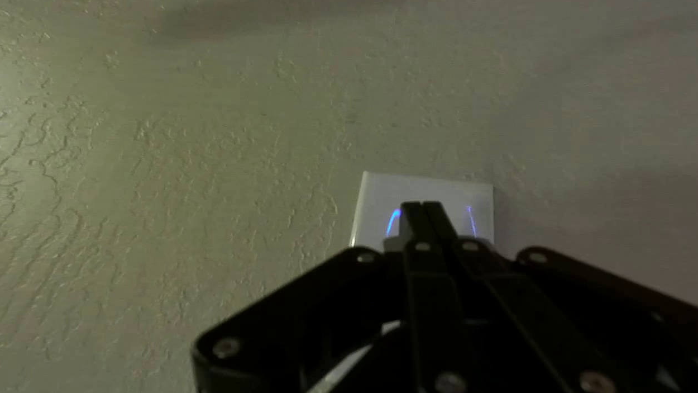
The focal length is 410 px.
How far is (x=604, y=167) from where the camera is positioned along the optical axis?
0.253 metres

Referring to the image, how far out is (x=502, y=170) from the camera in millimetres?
258

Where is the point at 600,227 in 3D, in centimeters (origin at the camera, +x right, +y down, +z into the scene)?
(14.4, 1.8, 23.4)

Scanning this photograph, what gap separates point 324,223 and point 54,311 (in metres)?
0.161

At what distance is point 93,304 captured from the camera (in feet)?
0.768

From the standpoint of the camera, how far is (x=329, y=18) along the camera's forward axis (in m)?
0.347

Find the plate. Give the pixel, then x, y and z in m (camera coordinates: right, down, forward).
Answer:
[425,186], at (0.048, -0.006, 0.256)

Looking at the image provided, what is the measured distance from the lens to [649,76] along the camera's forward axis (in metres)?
0.286

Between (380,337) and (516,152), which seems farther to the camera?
(516,152)

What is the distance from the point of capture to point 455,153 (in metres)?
0.268

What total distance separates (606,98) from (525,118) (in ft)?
0.192

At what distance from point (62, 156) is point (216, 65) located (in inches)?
5.11

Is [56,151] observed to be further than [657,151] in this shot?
Yes

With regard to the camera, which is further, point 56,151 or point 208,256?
point 56,151

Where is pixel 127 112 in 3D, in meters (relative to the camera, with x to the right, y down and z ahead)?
(-0.168, -0.064, 0.311)

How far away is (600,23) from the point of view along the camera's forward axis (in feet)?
1.040

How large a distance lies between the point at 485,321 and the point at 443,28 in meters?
0.286

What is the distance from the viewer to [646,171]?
0.819 ft
